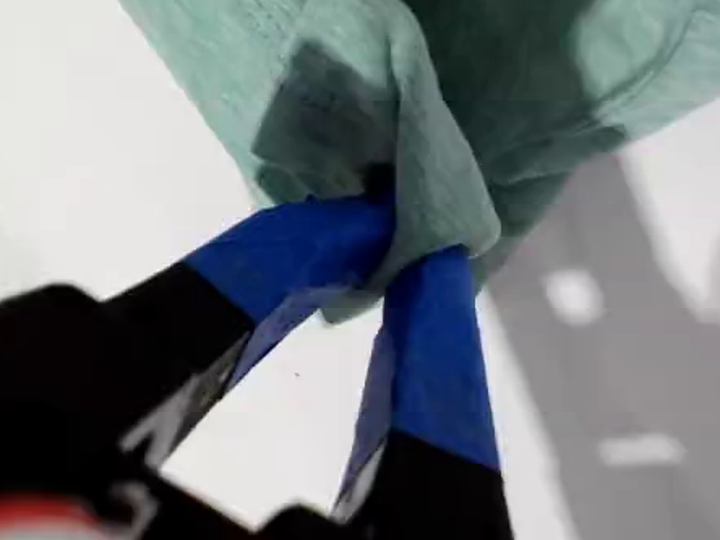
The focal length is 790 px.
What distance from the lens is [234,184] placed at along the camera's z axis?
255mm

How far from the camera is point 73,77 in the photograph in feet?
0.898

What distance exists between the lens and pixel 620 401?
0.216m

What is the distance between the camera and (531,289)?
0.708 ft

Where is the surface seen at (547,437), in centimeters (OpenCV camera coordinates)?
(5.5, 4.9, 23.2)

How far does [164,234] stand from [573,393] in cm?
14.8

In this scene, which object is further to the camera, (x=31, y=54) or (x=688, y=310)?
(x=31, y=54)

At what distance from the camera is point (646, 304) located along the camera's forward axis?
0.201 m

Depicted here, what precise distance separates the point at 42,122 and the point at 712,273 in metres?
0.229

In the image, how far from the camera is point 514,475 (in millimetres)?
244

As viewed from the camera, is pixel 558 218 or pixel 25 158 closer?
pixel 558 218

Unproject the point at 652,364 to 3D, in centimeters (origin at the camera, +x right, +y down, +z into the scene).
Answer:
(7.7, 2.5, 20.7)

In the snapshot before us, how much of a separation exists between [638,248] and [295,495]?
16.3 centimetres

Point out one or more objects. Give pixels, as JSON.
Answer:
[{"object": "t-shirt", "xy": [373, 80]}]

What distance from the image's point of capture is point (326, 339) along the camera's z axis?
0.261 metres

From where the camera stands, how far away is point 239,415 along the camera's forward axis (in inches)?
11.71

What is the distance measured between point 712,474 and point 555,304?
0.201 ft
